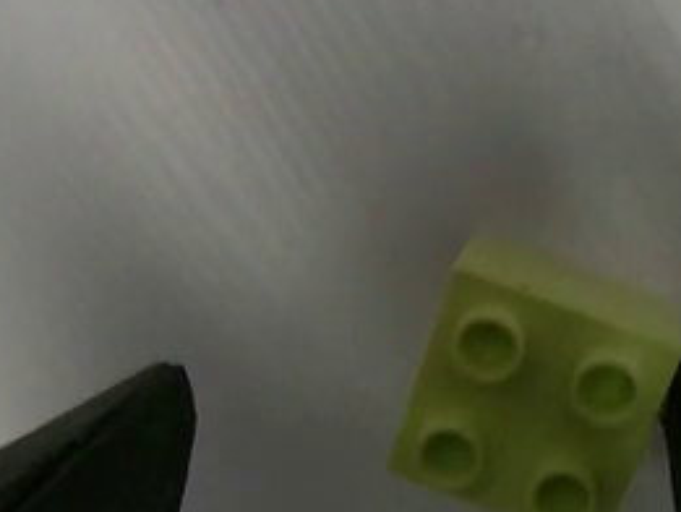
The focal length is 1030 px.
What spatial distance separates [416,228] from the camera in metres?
0.148

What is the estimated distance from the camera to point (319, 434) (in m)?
0.160

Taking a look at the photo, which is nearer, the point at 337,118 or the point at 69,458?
the point at 69,458

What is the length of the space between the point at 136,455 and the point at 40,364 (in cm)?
4.6

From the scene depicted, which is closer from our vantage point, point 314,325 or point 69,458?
point 69,458

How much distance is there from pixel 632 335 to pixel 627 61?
0.038m

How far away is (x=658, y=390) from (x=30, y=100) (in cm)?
10.1

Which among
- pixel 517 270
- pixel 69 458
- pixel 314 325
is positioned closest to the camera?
pixel 69 458

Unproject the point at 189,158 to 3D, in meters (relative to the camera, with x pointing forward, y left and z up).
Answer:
(0.155, 0.022, 0.014)

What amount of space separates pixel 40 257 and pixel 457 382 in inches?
2.83

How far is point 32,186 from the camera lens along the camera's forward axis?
0.534 feet

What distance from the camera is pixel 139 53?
153mm

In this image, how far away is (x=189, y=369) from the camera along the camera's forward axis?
16.3cm

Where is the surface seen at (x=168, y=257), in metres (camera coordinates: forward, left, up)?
(0.160, 0.026, 0.000)

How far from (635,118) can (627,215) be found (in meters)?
0.013

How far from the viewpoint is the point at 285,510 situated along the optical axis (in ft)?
0.541

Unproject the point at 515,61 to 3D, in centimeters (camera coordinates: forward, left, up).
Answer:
(13.9, -2.4, 2.7)

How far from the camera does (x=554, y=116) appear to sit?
139 millimetres

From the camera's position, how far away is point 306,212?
5.99 inches

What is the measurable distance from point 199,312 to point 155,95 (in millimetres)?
33

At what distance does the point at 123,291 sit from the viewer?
6.41 inches

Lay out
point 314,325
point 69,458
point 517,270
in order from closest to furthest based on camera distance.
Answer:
point 69,458
point 517,270
point 314,325
